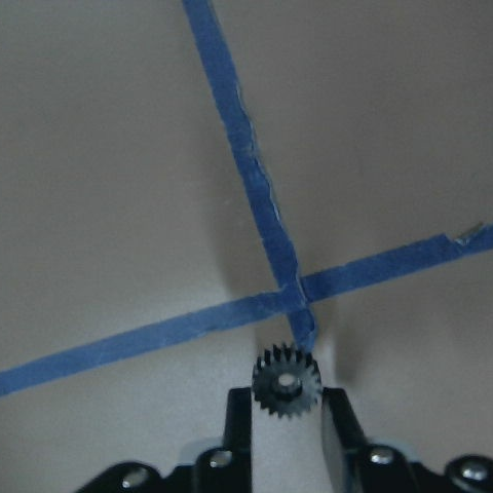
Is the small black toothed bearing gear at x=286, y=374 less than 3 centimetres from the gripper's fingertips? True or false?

true

